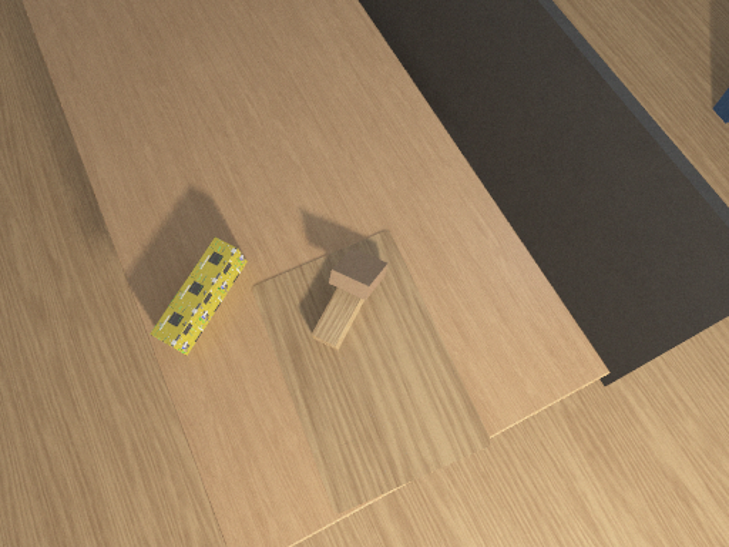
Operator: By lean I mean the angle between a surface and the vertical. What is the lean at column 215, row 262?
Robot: ~89 deg.
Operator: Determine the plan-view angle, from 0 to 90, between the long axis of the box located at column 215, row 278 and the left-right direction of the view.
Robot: ~61 deg.
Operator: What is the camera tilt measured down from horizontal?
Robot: ~69 deg.
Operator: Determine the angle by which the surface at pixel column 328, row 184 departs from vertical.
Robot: ~90 deg.
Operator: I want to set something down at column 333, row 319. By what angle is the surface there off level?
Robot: ~0 deg.
